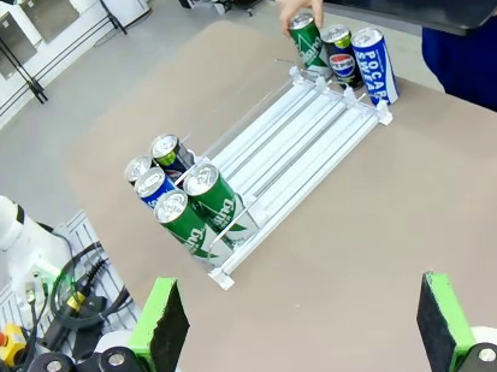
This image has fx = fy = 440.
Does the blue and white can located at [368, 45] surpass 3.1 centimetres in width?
Yes.
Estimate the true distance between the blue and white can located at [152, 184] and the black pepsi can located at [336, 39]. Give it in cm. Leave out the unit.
37.6
